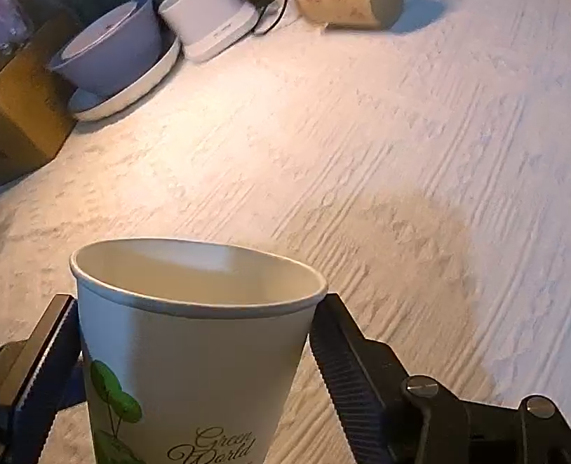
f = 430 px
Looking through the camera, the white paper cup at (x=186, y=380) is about 0.091 m away.
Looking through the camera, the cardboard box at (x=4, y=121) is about 0.429 m away.
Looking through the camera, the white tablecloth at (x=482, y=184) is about 0.210 m away.
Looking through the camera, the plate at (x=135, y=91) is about 0.468 m away.
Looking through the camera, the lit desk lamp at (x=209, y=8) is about 0.478 m away.
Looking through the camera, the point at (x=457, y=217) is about 0.207 m away.
